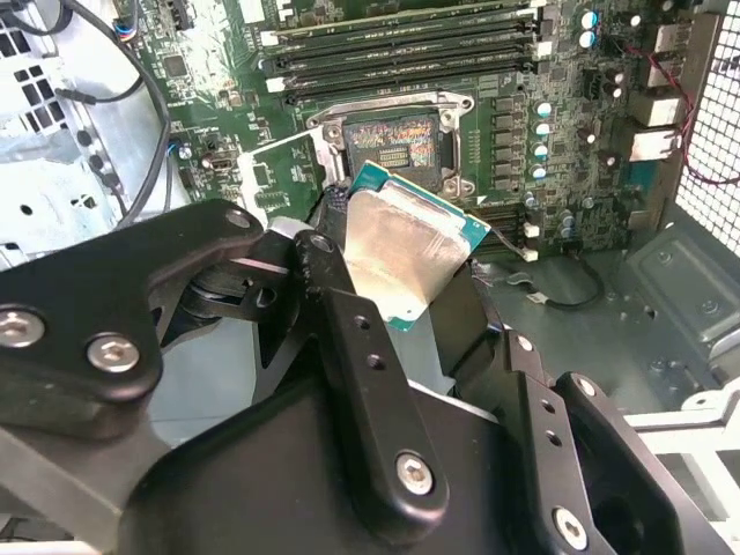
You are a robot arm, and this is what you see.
1. depth check: the spot at (254, 191) vs the spot at (216, 41), which is farther
spot at (254, 191)
2. how far away is the spot at (177, 323) from the camera in this shot
(Unit: cm) Digits only.
9.6
3. Work out how far the spot at (541, 32) is from the camera's viewpoint. (Unit: cm) Digits only.
23.8
4. Which of the spot at (555, 434) and the spot at (90, 61) is at the greater distance from the camera?
spot at (90, 61)
5. Is the spot at (696, 286) less than 44 cm away from where the picture was taken?
Yes.
